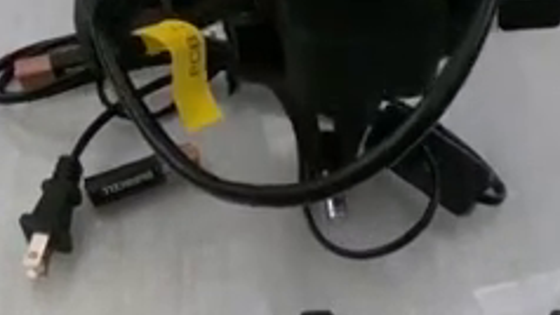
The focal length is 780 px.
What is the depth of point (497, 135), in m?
0.385
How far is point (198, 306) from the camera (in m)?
0.326
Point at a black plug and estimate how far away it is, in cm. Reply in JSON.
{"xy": [48, 219], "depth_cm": 31.9}
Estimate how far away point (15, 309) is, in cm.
31.8
